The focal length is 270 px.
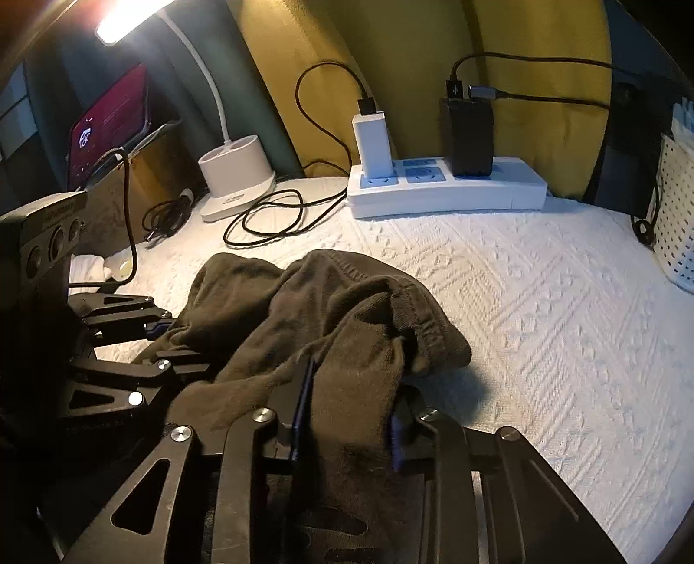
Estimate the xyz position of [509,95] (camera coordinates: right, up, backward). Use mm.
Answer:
(136, 165, -142)

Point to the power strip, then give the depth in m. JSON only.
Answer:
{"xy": [447, 191], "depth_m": 0.199}

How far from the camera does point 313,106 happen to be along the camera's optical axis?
0.757 ft

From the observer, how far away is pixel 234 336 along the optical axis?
0.448 feet

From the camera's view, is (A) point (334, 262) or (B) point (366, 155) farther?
(B) point (366, 155)

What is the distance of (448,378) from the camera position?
124 mm

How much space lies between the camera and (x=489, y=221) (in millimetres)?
195

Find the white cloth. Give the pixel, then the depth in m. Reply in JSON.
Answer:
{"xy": [542, 304], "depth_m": 0.133}

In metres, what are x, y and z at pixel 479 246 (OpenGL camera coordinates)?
(0.100, 0.036, -0.178)

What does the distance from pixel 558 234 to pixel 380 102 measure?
0.20 m

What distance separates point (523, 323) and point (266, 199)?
0.29m

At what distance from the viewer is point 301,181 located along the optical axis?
31.6 cm

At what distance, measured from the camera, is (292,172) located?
0.33 metres

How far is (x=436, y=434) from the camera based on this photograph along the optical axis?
69mm

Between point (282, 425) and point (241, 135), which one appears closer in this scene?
point (282, 425)

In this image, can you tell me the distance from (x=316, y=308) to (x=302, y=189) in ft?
0.71

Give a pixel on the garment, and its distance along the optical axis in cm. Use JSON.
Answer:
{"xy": [330, 313], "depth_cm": 12.2}

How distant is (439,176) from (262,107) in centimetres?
22.5

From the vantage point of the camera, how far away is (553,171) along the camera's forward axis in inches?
7.31
